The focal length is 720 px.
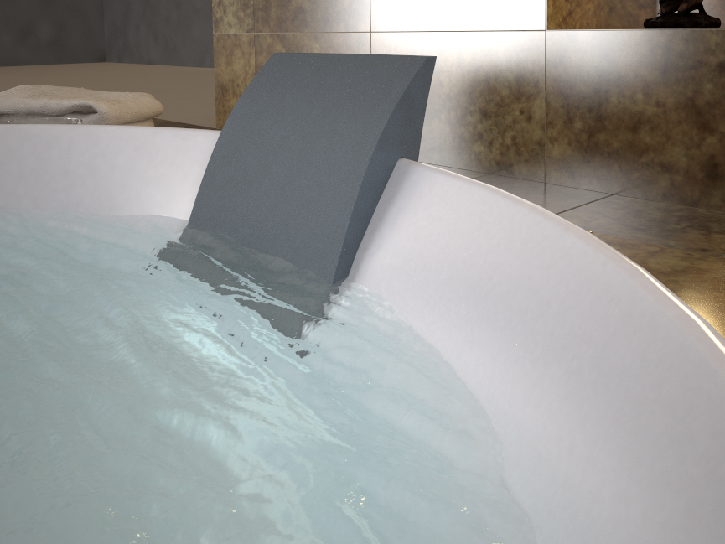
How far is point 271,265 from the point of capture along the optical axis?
92 cm

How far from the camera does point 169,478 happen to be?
504mm

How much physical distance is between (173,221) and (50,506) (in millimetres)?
645

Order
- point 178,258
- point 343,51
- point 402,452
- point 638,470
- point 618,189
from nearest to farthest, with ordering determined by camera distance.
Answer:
point 638,470, point 402,452, point 178,258, point 618,189, point 343,51

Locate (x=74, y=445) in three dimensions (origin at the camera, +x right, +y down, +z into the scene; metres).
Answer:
(-0.19, 0.11, 0.54)

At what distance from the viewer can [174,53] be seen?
7.39m

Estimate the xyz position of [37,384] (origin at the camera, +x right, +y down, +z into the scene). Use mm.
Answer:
(-259, 85, 627)

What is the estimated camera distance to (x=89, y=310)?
78 centimetres

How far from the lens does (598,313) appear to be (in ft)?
1.58

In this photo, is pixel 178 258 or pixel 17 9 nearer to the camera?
pixel 178 258

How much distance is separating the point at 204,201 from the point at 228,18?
1.67 metres

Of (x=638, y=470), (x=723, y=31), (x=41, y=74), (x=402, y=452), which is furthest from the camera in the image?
(x=41, y=74)

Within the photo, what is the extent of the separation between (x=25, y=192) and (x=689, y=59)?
1236 millimetres

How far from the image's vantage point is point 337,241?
0.84 meters

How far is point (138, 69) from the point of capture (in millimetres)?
6957

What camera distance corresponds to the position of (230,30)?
2.49 meters

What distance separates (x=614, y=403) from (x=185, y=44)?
293 inches

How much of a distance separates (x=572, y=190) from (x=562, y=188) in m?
0.03

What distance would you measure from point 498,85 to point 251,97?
85 centimetres

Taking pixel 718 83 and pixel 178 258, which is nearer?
pixel 178 258

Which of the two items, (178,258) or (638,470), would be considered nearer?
(638,470)

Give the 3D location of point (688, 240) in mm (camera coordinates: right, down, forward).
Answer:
(552, -50, 1235)

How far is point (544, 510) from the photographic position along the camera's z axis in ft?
1.44
